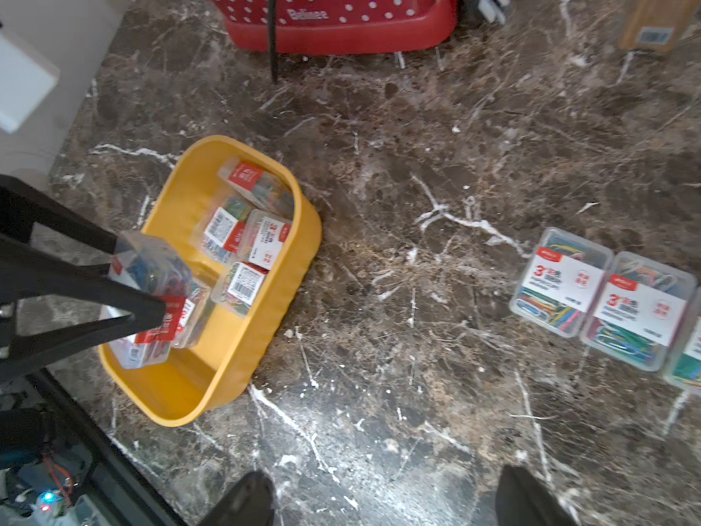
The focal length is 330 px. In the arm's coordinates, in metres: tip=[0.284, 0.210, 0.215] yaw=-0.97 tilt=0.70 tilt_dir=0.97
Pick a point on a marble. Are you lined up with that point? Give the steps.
Marble: pixel (692, 158)
Spot straight below the gripper: (454, 405)
Error right in the image ≈ 0.190 m
Error up in the image ≈ 0.183 m
Image right, in the arm's axes = (cos(yaw), sin(yaw)) = (cos(-0.97), sin(-0.97)) = (0.565, -0.825)
Image up, in the arm's axes = (-sin(yaw), cos(yaw)) = (0.825, 0.565)
Move = error right * image right + error up * image up = 0.190 * (0.565, -0.825) + 0.183 * (0.825, 0.565) = (0.258, -0.053) m
Target = tip + move = (0.284, 0.210) + (0.258, -0.053) = (0.542, 0.157) m
Distance to move = sqrt(0.258^2 + (-0.053)^2) = 0.263 m
Lined up (within 0.02 m)? 0.263 >= 0.02, so no
